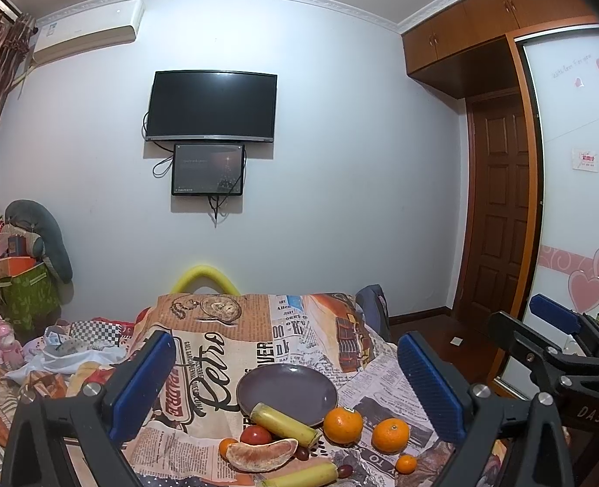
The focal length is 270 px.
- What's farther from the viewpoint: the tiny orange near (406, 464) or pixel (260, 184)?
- pixel (260, 184)
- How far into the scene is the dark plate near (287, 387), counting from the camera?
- roughly 489 mm
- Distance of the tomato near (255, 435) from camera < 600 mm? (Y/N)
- Y
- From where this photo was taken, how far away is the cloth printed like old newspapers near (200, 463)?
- roughly 270 mm
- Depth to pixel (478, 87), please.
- roughly 1550 mm
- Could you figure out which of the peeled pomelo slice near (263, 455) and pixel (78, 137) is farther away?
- pixel (78, 137)
